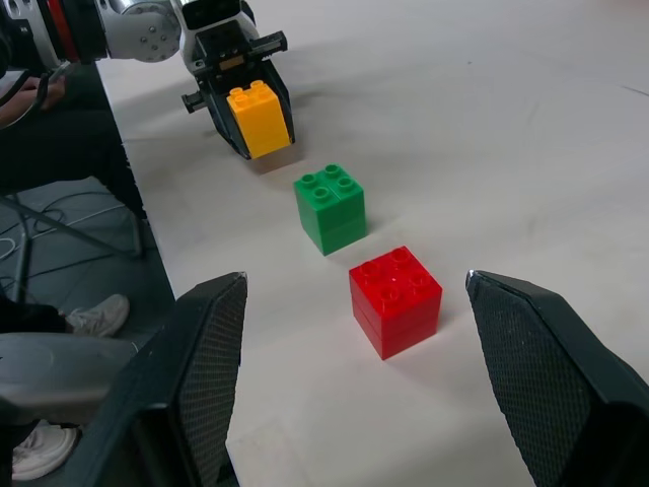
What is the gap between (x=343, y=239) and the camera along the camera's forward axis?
23.5 centimetres

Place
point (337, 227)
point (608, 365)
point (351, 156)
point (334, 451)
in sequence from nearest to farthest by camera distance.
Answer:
point (608, 365)
point (334, 451)
point (337, 227)
point (351, 156)

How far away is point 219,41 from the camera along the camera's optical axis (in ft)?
0.976

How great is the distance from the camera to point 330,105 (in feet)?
1.182

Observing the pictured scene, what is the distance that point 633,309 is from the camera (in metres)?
0.185

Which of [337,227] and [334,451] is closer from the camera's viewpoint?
[334,451]

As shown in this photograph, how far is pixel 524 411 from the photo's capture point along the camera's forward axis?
7.6 cm

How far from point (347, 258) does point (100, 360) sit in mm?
335

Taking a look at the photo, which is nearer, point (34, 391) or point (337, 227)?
point (337, 227)

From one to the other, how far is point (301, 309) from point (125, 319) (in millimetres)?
1253

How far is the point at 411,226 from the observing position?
9.57 inches

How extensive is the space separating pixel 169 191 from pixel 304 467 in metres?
0.221

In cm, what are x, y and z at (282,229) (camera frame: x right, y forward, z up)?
(-2.5, 25.6, 0.8)

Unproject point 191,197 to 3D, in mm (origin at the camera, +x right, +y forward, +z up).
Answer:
(-95, 294, 33)

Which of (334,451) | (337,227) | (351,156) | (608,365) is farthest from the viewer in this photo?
(351,156)

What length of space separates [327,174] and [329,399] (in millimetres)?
119

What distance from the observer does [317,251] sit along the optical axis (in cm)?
23.9

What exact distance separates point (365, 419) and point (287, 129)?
7.63 inches

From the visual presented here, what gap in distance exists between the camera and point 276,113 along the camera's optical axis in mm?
269

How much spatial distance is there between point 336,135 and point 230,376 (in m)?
0.268

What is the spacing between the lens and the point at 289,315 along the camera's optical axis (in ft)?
0.690

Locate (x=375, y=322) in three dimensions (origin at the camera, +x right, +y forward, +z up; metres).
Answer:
(0.023, 0.173, -0.034)

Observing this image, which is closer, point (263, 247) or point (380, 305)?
point (380, 305)
